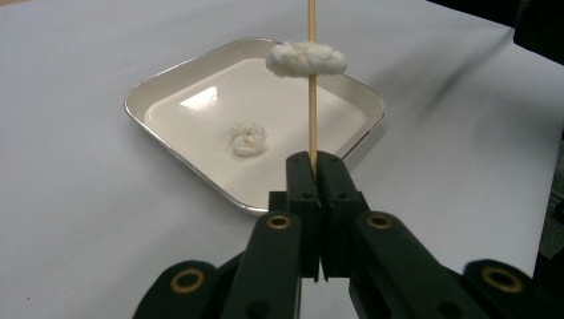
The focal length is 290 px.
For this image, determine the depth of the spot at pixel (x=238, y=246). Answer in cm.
The camera is 15.5cm from the spot at pixel (x=238, y=246).

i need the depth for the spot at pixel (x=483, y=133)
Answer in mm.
240mm, roughly.

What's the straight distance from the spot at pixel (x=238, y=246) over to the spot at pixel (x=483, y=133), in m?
Looks like 0.221m.

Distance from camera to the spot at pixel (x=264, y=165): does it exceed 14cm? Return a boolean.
True

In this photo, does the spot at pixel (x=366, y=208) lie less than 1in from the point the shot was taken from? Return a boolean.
False

